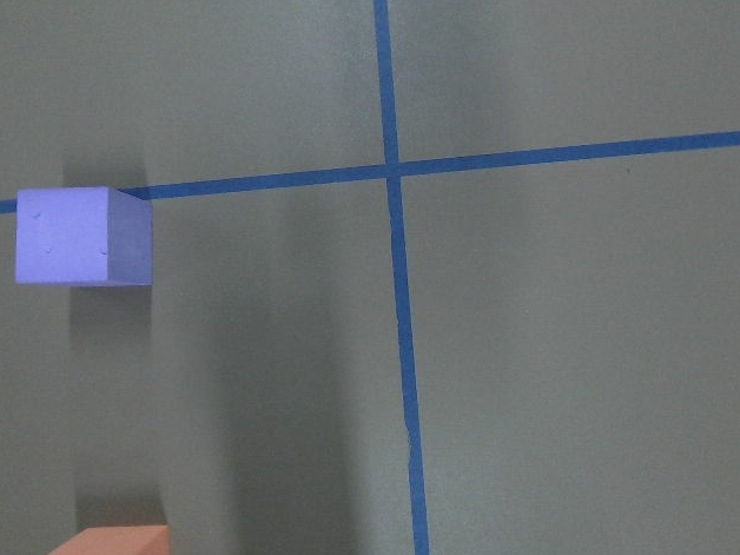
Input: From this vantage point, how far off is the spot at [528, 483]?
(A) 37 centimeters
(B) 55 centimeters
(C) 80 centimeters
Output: A
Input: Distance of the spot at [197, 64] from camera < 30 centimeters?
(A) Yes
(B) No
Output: B
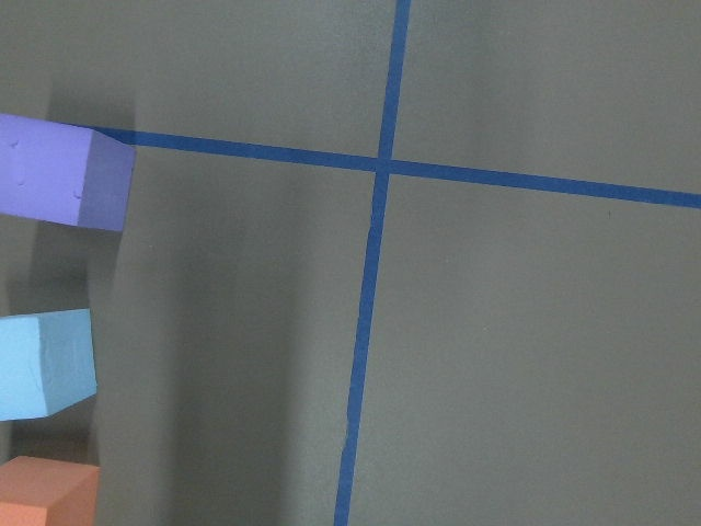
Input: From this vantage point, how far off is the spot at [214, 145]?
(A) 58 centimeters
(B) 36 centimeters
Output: B
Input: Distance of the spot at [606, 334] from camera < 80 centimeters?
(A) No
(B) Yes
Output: B
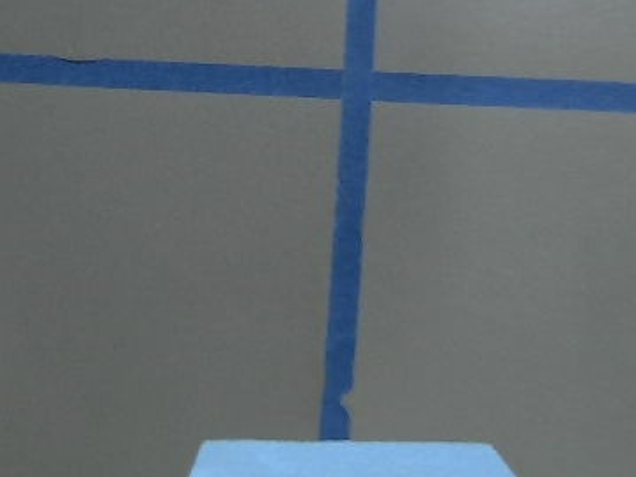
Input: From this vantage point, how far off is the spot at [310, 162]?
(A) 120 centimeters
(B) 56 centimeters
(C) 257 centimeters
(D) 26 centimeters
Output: D
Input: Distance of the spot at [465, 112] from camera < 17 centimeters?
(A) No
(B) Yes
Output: A
